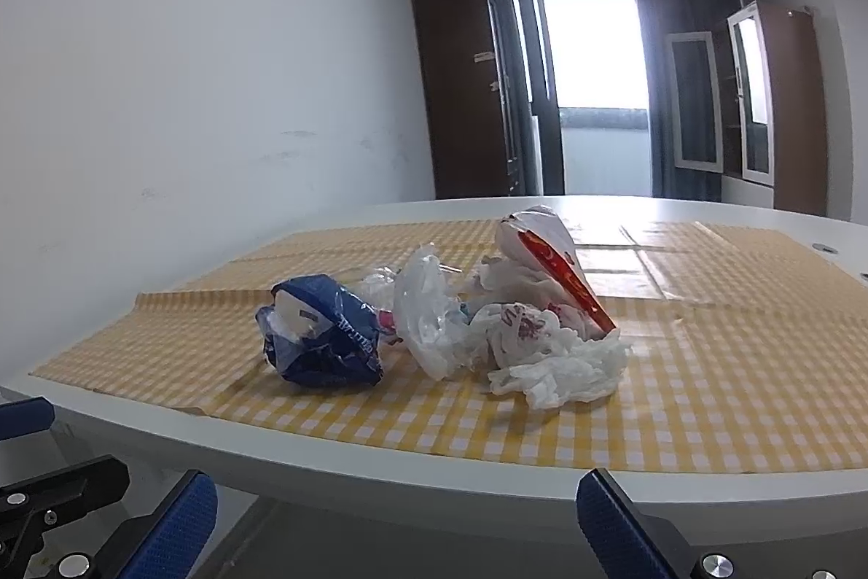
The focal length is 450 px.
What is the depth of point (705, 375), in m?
0.284
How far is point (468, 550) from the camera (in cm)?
103.4
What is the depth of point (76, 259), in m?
0.643
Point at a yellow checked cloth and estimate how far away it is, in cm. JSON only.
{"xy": [769, 361], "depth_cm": 28.3}
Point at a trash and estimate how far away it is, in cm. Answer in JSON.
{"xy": [320, 332], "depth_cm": 34.4}
